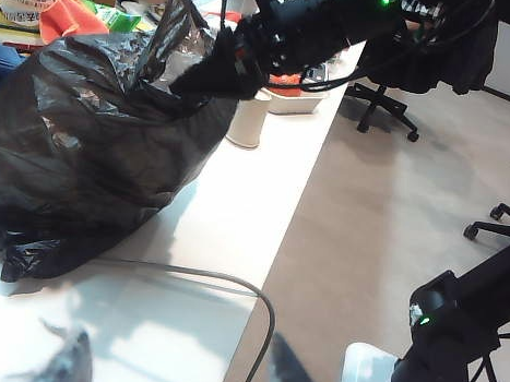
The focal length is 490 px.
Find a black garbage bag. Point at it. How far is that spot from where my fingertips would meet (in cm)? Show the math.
Where the fingertips would meet: pixel (178, 351), depth ≈ 9.5 cm
Black garbage bag: pixel (82, 146), depth ≈ 49.0 cm
Ahead = object depth − fingertip depth = 49.0 − 9.5 = 39.5 cm
Right of the fingertips ≈ -13.3 cm
Down from the fingertips ≈ -4.4 cm
Total distance = √(ahead² + right² + down²) = √(39.5² + (-13.3)² + (-4.4)²) = 41.9 cm
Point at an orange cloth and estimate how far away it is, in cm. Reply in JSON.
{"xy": [68, 18], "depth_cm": 88.7}
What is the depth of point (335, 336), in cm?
161.9
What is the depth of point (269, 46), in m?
0.41
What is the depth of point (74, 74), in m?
0.51
